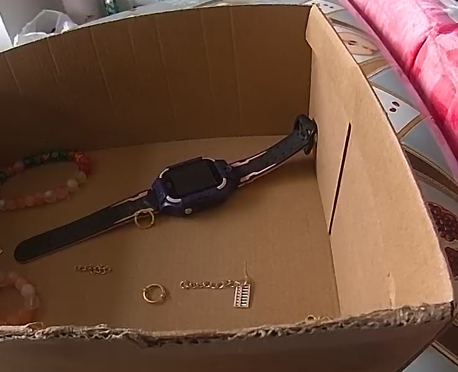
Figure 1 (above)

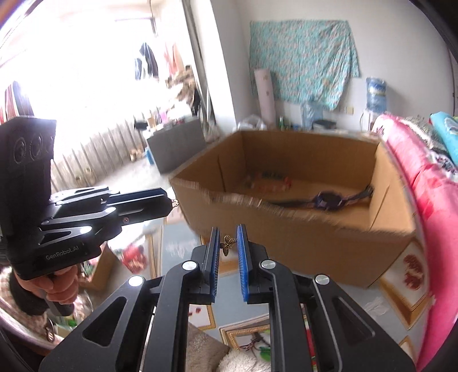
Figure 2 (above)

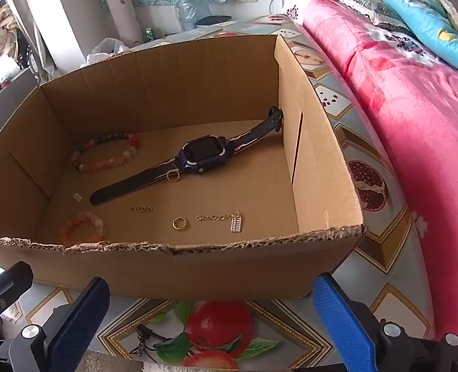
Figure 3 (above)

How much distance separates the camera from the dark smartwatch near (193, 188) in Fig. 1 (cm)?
25.2 cm.
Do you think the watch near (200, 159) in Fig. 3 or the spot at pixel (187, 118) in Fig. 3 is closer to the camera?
The watch near (200, 159) in Fig. 3.
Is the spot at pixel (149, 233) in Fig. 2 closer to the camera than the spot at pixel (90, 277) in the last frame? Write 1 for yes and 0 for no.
0
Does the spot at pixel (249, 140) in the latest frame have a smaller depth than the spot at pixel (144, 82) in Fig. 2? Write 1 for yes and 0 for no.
1
